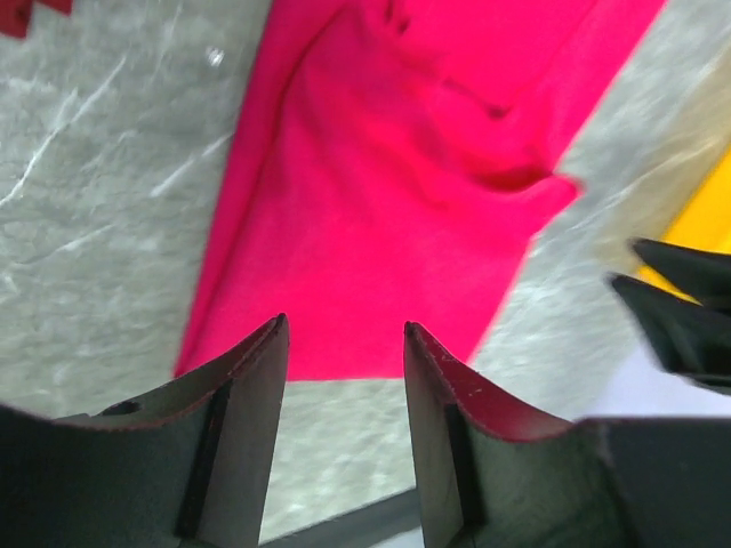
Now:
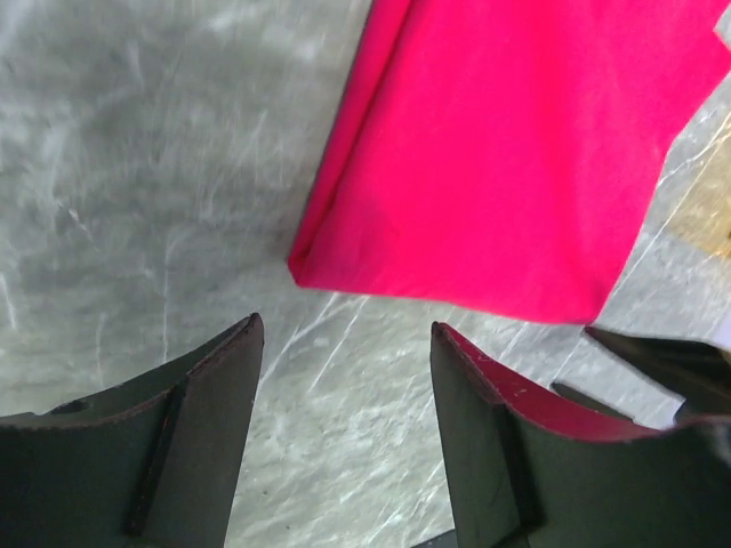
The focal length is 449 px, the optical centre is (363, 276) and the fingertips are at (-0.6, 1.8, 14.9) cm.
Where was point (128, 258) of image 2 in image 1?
[25, 386]
